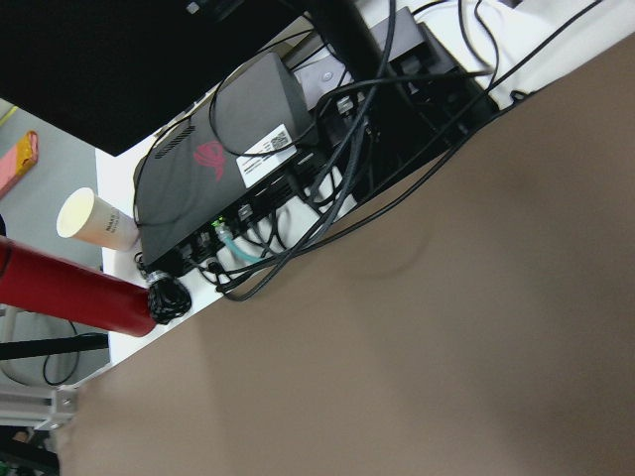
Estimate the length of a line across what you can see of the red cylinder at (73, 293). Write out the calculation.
True size ≈ 6.4 cm
Edge pixels: (65, 319), (82, 266)
Size in the image = sqrt((82 - 65)^2 + (319 - 266)^2) = 56 px
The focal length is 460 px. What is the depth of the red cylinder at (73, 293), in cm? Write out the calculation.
Depth = focal length * true size / size in the image = 460 * 6.4 / 56 = 52.6 cm
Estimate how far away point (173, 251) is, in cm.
56.9
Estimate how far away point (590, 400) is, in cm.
27.7
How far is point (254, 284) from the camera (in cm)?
43.3
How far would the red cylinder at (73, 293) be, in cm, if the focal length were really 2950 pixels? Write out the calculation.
Depth = focal length * true size / size in the image = 2950 * 6.4 / 56 = 337.1 cm
